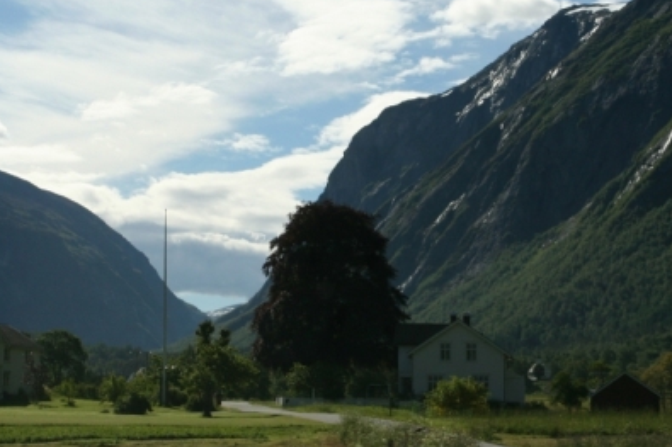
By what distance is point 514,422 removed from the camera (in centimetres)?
4773

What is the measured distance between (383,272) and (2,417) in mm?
30297

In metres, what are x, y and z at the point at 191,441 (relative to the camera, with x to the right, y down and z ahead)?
(-4.96, 7.48, 40.83)

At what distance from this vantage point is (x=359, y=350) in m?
76.6

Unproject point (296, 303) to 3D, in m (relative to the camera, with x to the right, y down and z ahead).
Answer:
(-2.53, 5.20, 76.76)

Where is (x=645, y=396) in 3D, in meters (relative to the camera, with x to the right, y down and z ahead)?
(19.94, 11.17, 75.69)

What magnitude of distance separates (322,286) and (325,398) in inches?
289

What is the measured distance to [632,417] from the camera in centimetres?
4646

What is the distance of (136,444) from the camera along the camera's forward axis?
3863 cm

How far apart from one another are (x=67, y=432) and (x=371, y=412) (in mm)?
16723

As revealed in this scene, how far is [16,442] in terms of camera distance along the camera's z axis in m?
38.1

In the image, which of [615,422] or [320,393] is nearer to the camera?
[615,422]

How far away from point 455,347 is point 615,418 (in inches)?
1325

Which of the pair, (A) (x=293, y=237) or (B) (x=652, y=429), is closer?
(B) (x=652, y=429)

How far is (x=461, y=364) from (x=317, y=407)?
12.9 meters

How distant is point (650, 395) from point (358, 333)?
63.1ft

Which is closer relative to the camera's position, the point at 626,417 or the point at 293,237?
the point at 626,417

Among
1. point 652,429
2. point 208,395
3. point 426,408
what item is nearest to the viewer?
point 652,429

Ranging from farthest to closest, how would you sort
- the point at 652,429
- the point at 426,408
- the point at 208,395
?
the point at 208,395 → the point at 426,408 → the point at 652,429

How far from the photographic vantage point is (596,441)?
34.1m

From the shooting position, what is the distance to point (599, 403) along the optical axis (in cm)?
7414

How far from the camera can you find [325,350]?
7696cm

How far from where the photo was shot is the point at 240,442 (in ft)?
128
